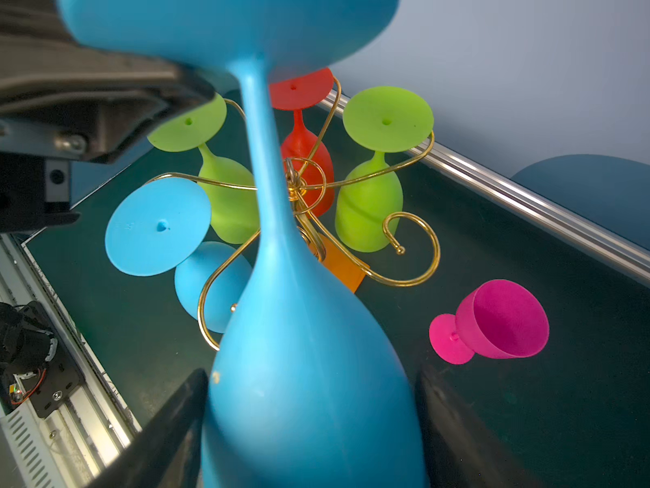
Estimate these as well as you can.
Input: I want the one farther from the camera, the spot at pixel x=134, y=330 or the spot at pixel x=547, y=56.
Output: the spot at pixel x=134, y=330
Input: Give me the difference in range between the spot at pixel x=631, y=317 and the spot at pixel x=536, y=306, the first being farther.
Output: 0.16 meters
Input: If I'm looking through this camera, how far away is the spot at pixel x=550, y=224?
Output: 0.52 meters
Input: From the camera, how far is the spot at pixel x=404, y=72?
Output: 0.54 meters
Input: Where along the depth axis is the spot at pixel x=14, y=159, counting from the camera?
Output: 0.09 meters
Input: Length of the straight line joining the spot at pixel x=631, y=317 and the spot at pixel x=550, y=224?
Output: 0.19 meters
Input: In the actual world, the spot at pixel x=547, y=56 is how far from the spot at pixel x=14, y=159?
Output: 0.57 meters
